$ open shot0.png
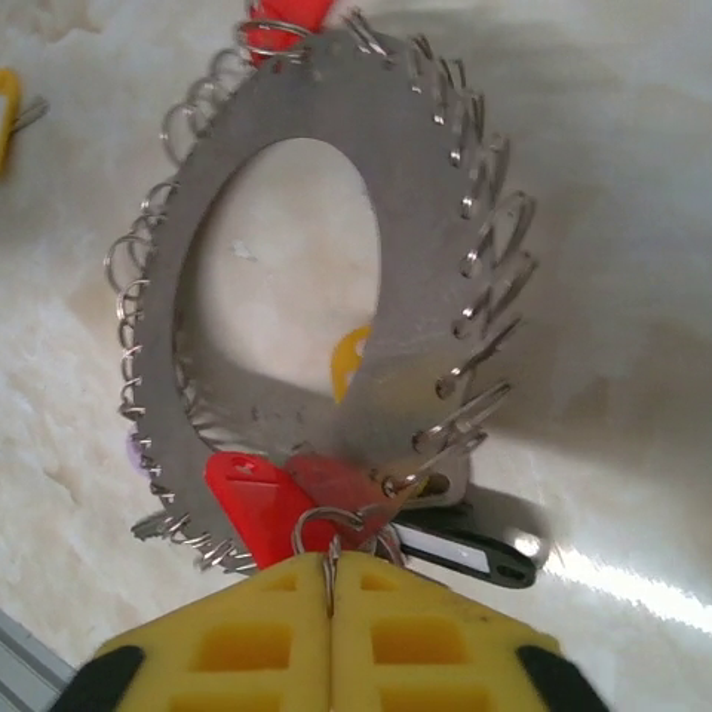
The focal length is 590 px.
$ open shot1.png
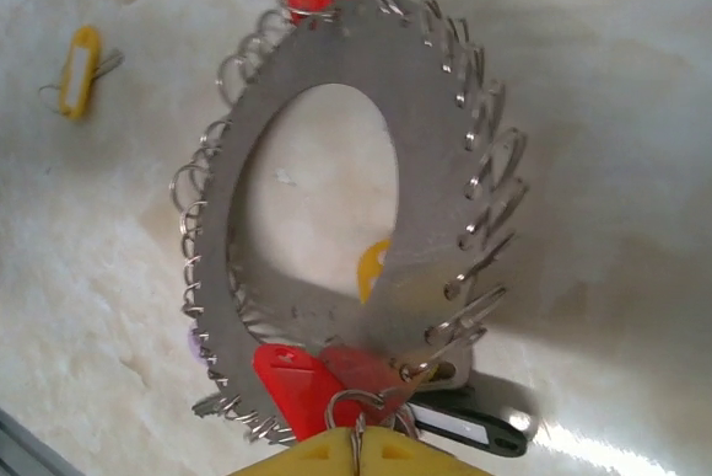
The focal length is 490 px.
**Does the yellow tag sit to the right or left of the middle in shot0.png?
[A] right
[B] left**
B

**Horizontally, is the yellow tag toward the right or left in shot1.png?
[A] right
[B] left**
B

